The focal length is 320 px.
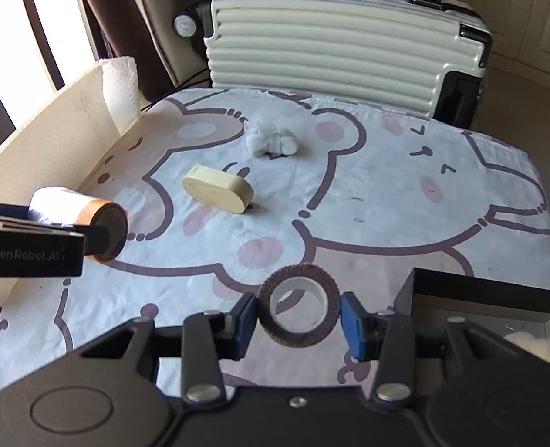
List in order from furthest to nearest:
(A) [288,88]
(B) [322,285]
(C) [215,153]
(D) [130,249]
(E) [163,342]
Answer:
(A) [288,88] > (C) [215,153] > (D) [130,249] > (B) [322,285] > (E) [163,342]

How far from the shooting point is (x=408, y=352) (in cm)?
6.8

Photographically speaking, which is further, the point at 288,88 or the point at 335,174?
the point at 288,88

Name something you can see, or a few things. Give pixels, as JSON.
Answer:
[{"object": "brown tape ring", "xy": [300, 311]}]

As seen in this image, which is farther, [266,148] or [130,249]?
[266,148]

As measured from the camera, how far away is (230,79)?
564 millimetres

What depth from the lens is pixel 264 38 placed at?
0.474m

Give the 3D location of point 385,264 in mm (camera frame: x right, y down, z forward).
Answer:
(118, 45, 333)

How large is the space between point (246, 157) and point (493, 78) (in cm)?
108.9

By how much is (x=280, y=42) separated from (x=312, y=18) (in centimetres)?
7.1

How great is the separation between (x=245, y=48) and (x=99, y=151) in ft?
1.033

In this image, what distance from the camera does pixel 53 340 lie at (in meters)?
0.308

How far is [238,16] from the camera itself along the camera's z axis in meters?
0.453

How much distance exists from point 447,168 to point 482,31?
0.735 ft

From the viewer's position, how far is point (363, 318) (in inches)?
3.85

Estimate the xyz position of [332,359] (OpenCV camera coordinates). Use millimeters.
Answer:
(51, 126, 279)

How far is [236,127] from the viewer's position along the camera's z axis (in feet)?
1.655

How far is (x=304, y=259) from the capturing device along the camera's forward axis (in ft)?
1.135
